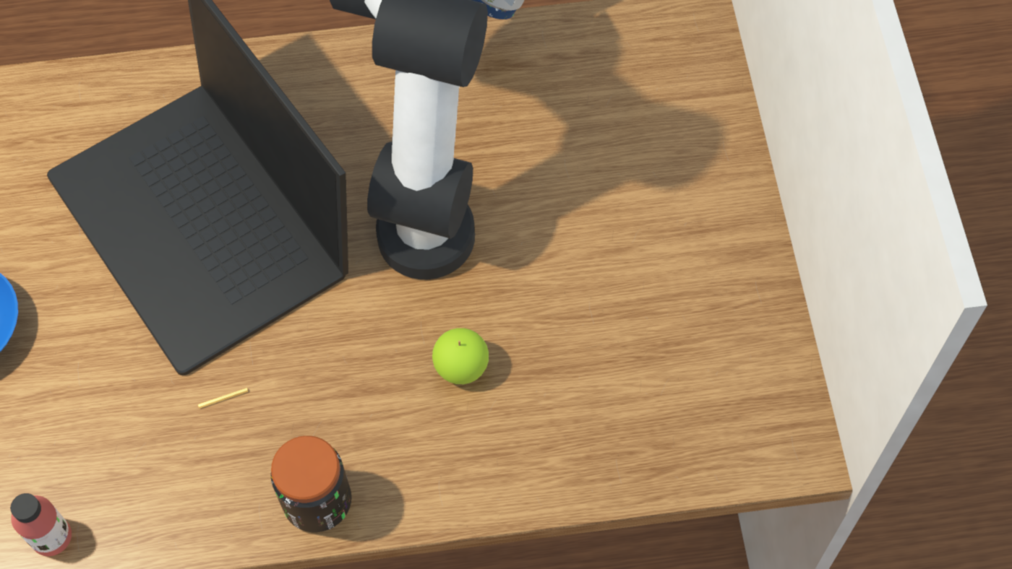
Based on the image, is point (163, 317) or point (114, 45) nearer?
point (163, 317)

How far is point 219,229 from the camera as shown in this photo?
1.910 metres

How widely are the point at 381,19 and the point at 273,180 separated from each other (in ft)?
1.287

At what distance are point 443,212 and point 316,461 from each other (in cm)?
32.7

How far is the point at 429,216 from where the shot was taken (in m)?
1.770

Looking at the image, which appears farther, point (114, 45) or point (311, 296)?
point (114, 45)

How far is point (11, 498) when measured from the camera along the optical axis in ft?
5.779

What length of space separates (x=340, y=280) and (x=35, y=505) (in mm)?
460

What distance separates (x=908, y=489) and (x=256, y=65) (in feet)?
4.449

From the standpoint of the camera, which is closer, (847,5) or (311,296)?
(847,5)

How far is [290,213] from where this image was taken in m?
1.921

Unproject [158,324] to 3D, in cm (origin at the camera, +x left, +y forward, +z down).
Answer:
(42.6, 185.0, 4.9)

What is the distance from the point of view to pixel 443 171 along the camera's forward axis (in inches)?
69.15

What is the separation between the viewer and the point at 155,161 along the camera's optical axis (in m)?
1.959

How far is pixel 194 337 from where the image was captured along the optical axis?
6.042ft

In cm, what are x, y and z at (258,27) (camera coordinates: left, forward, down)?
(48.7, 297.1, -50.6)

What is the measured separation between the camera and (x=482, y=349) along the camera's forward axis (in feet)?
5.861
